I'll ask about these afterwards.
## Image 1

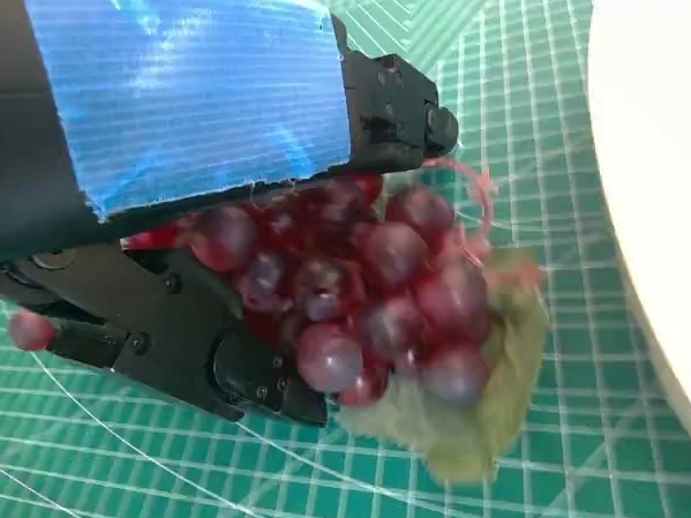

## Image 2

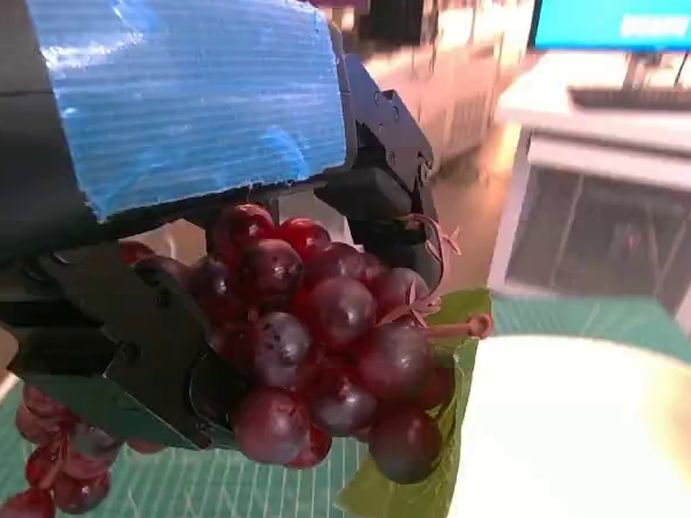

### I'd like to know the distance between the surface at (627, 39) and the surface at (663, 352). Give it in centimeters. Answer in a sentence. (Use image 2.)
The surface at (627, 39) and the surface at (663, 352) sit about 92.1cm from each other.

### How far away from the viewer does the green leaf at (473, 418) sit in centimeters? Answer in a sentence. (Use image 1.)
The z-distance from the camera to the green leaf at (473, 418) is 11.6cm.

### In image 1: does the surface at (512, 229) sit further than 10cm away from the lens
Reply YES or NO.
YES

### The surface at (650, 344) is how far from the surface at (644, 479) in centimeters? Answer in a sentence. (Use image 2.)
Measured point to point, the surface at (644, 479) and the surface at (650, 344) are 15.9cm apart.

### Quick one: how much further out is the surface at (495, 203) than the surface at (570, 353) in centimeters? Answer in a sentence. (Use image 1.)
How much farther the surface at (495, 203) is than the surface at (570, 353) from the camera: 3.8cm.

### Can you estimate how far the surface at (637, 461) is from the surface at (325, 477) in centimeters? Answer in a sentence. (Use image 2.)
A straight line from the surface at (325, 477) to the surface at (637, 461) would be 21.2cm long.

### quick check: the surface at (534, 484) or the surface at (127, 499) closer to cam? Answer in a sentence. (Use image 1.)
Of the surface at (534, 484) and the surface at (127, 499), the shallower in depth is the surface at (534, 484).

